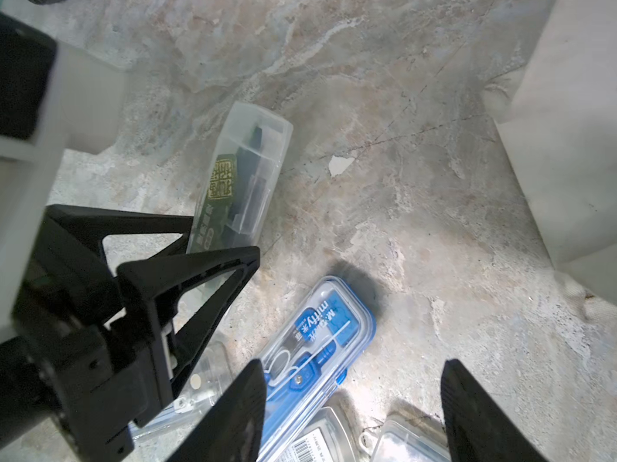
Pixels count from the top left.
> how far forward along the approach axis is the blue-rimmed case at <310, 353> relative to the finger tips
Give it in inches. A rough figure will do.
3
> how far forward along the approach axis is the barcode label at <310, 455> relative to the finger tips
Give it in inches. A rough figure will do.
2
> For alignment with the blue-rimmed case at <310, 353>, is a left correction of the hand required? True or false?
True.
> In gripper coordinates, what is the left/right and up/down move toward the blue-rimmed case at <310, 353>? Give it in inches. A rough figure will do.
1 left, then 3 down
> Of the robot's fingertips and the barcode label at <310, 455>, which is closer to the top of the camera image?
The robot's fingertips.
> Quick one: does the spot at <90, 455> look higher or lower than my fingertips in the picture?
Lower.
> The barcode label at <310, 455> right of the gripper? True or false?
False.
